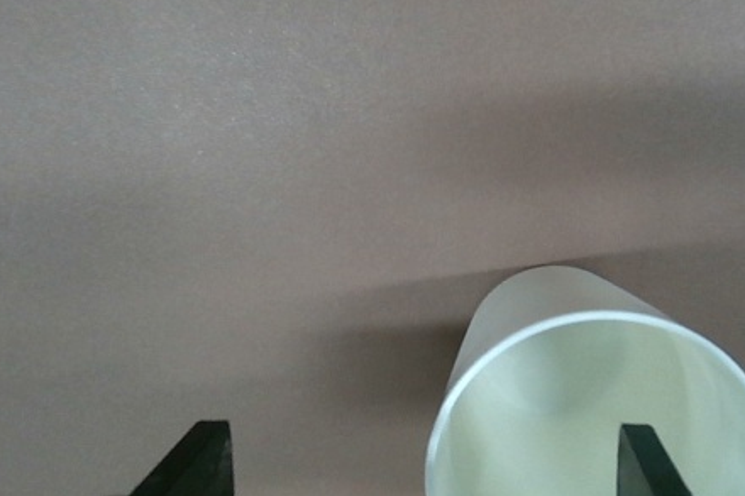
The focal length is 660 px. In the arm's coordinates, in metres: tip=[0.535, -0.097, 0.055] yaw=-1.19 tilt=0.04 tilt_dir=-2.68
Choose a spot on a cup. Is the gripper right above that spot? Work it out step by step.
Cup: at (568, 358)
Going straight down, the gripper lands at: (435, 369)
Offset right in the image ≈ 0.045 m
Offset up in the image ≈ 0.004 m
Image right, in the arm's axes = (cos(yaw), sin(yaw)) = (cos(-1.19), sin(-1.19)) = (0.372, -0.928)
Image up, in the arm's axes = (-sin(yaw), cos(yaw)) = (0.928, 0.372)
Move = offset right * image right + offset up * image up = 0.045 * (0.372, -0.928) + 0.004 * (0.928, 0.372) = (0.020, -0.040) m
Target = tip + move = (0.535, -0.097) + (0.020, -0.040) = (0.555, -0.137) m
Distance to move = sqrt(0.020^2 + (-0.040)^2) = 0.045 m
Lined up (within 0.02 m)? 0.045 >= 0.02, so no
